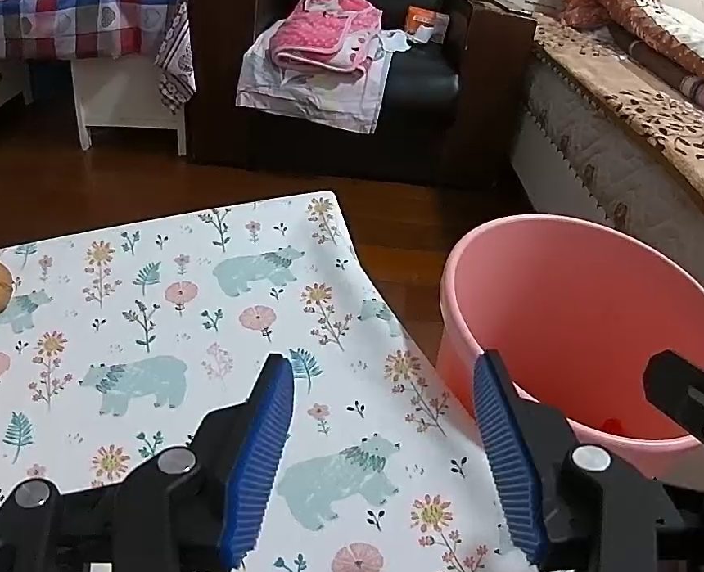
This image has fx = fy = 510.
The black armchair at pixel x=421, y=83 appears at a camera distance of 122 centimetres.
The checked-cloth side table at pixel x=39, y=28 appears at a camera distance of 112 centimetres.
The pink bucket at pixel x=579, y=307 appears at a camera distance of 41 centimetres.
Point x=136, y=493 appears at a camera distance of 7 centimetres.
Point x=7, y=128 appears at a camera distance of 155 centimetres.
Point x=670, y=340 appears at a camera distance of 35 centimetres.
